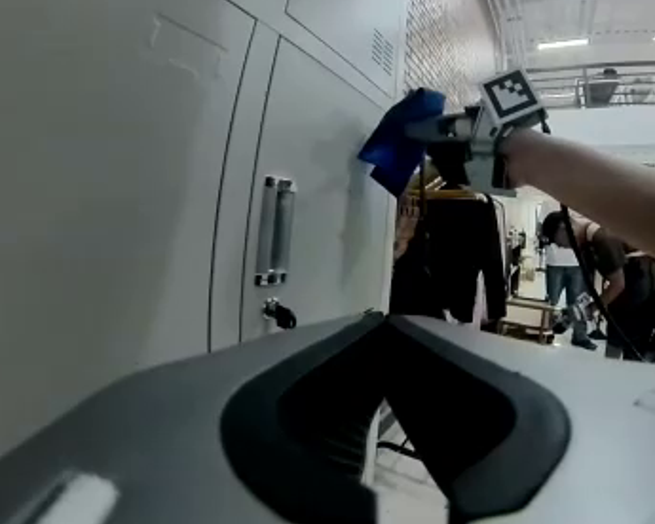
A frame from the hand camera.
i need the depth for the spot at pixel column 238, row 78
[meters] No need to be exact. 0.22 m, roughly.
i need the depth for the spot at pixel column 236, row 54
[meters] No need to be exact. 0.21 m, roughly.
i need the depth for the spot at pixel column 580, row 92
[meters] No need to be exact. 3.13 m, roughly.
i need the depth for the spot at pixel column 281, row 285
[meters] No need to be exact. 0.31 m, roughly.
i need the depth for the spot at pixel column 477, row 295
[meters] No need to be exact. 1.39 m, roughly.
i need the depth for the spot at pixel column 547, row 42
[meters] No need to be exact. 3.04 m, roughly.
